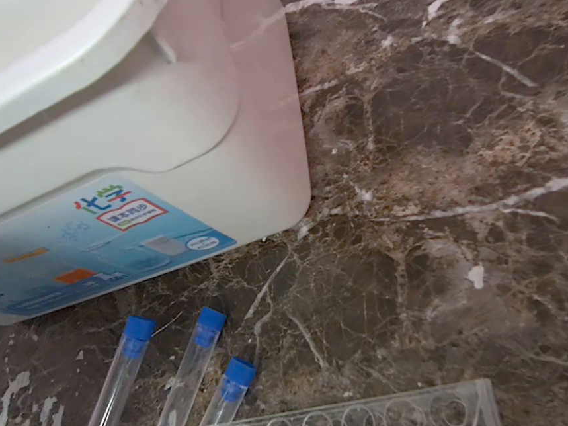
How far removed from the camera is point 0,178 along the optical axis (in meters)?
0.177

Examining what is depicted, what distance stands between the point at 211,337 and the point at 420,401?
4.83 inches

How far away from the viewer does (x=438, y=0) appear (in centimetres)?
29.1

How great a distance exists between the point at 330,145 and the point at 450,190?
0.272 feet

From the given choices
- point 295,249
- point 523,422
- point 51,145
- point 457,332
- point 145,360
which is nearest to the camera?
point 51,145

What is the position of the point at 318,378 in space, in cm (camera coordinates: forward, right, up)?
(23.6, 1.9, -8.3)

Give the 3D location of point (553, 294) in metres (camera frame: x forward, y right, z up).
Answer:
(0.199, 0.125, -0.035)

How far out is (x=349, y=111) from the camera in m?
0.291

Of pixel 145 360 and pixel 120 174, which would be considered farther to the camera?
pixel 145 360

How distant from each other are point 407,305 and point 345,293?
3.5 cm

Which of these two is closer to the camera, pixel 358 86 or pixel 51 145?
pixel 51 145

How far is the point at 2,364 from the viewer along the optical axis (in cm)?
35.1

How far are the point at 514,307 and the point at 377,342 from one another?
6.8 cm

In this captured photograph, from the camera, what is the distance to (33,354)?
0.340m

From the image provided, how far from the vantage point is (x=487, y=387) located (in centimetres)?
19.5

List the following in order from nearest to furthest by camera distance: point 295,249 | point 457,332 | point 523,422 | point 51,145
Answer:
point 51,145 < point 523,422 < point 457,332 < point 295,249

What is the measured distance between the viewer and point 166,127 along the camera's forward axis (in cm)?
16.6

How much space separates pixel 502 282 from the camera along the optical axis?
0.691ft

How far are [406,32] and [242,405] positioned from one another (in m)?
0.242

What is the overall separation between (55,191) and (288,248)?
131 millimetres

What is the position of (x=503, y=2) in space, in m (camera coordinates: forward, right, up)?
(0.268, 0.135, 0.120)

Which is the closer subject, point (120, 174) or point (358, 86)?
point (120, 174)

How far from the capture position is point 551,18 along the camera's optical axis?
250 millimetres
